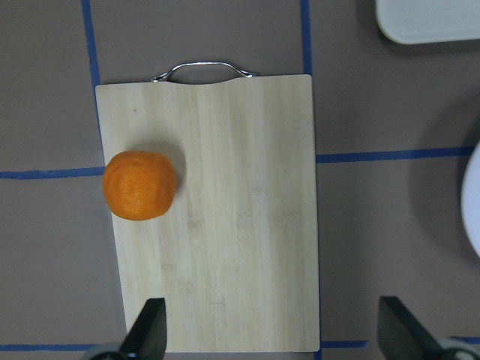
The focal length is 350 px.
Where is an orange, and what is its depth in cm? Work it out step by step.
Pixel: (139, 178)
Edge pixels: (103, 185), (175, 185)
Apparent size = 175 - 103 = 72 px
Actual size ≈ 7.1 cm
Depth = focal length * actual size / apparent size = 350 * 7.1 / 72 = 34.5 cm
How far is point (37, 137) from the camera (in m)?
0.414
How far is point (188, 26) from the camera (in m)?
0.383
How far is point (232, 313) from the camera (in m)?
0.432
